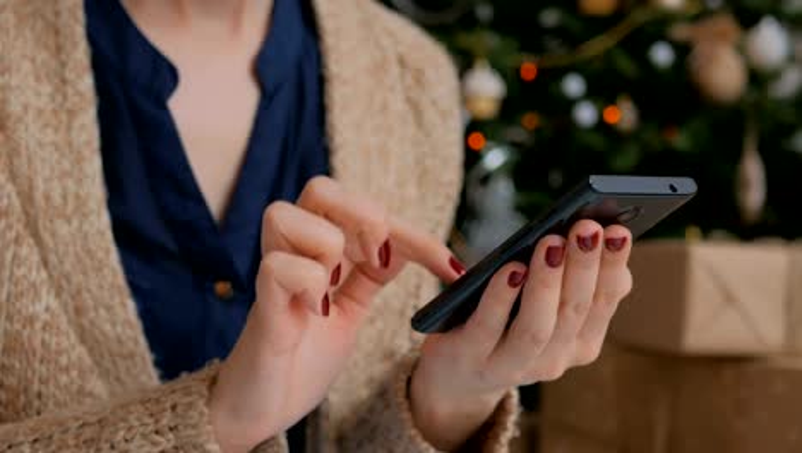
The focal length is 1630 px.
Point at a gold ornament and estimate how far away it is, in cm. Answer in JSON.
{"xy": [751, 179], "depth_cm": 183.0}
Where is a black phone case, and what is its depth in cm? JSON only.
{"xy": [559, 220], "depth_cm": 70.3}
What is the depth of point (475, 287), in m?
0.728
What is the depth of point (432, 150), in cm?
95.0
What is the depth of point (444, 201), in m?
0.951
